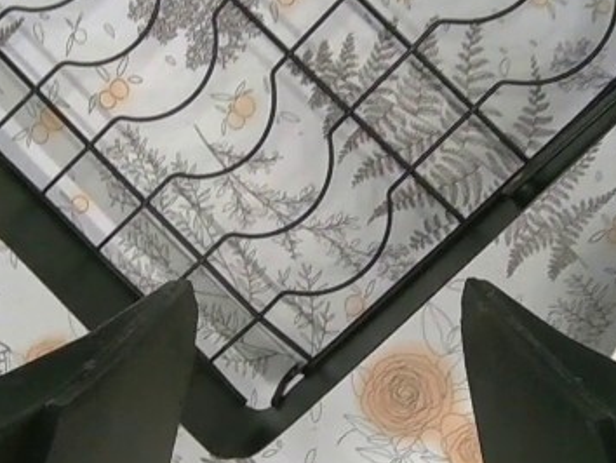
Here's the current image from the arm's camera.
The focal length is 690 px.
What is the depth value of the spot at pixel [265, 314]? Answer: 0.324 metres
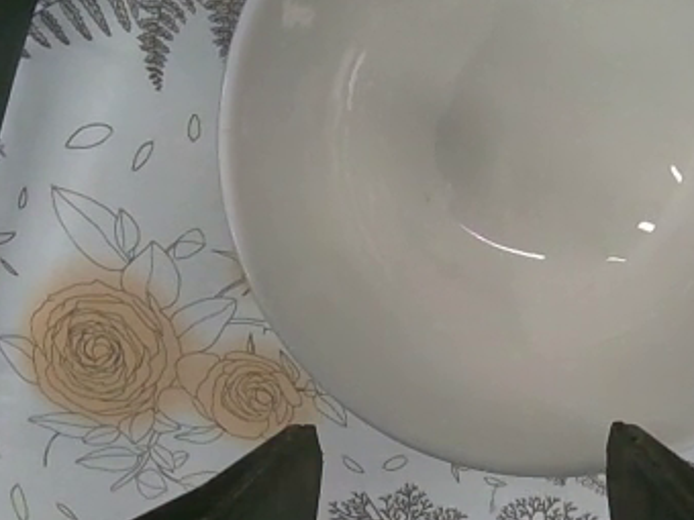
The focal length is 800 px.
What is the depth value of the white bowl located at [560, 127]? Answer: 0.193 metres
